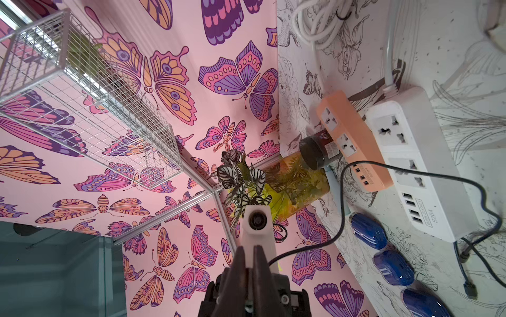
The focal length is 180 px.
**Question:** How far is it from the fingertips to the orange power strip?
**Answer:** 253 mm away.

